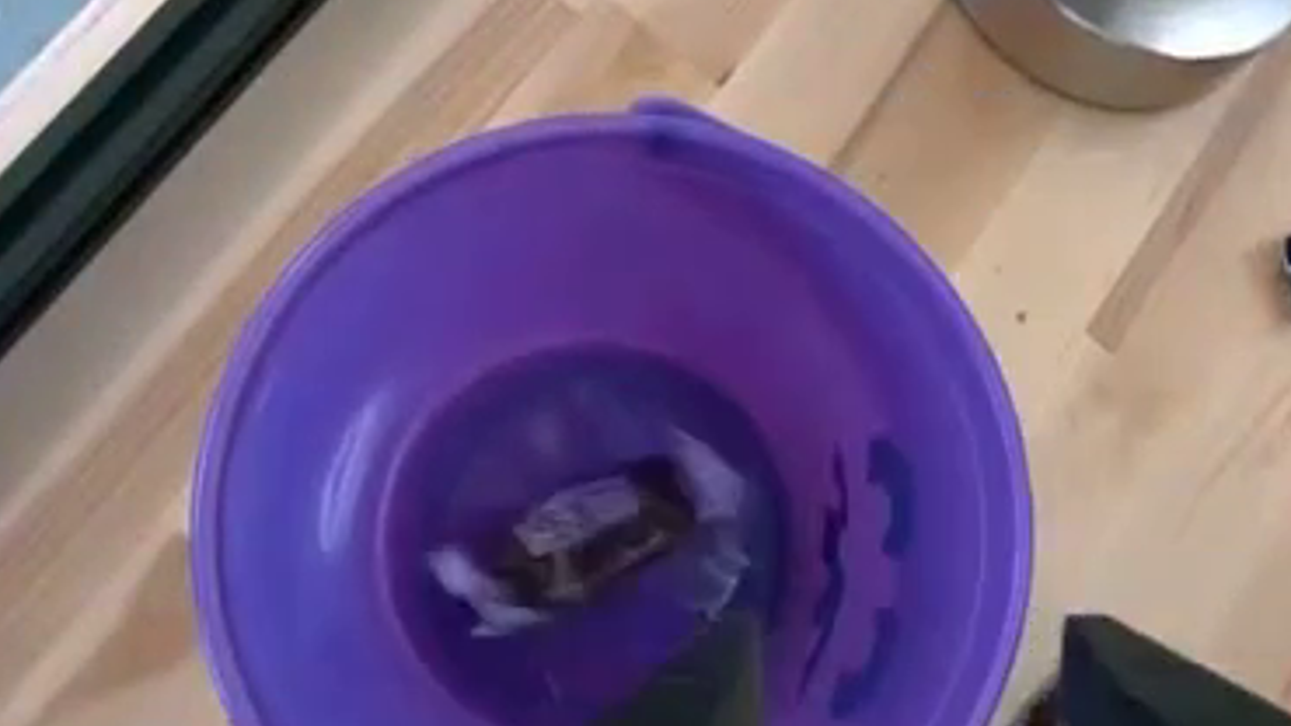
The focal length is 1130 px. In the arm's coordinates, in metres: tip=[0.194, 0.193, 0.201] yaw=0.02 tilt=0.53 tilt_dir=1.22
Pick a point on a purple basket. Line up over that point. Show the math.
Purple basket: at (608, 280)
Spot straight below the gripper: (698, 637)
Error right in the picture ≈ -0.028 m
Error up in the picture ≈ 0.086 m
Picture right, in the arm's axes = (cos(yaw), sin(yaw)) = (cos(0.02), sin(0.02)) = (1.000, 0.020)
Picture up, in the arm's axes = (-sin(yaw), cos(yaw)) = (-0.020, 1.000)
Move = error right × picture right + error up × picture up = -0.028 × (1.000, 0.020) + 0.086 × (-0.020, 1.000) = (-0.030, 0.085) m
Target = tip + move = (0.194, 0.193) + (-0.030, 0.085) = (0.164, 0.278) m
Length of the move = √((-0.030)² + 0.085²) = 0.090 m
Lined up already (within 0.02 m)? 0.090 ≥ 0.02, so no
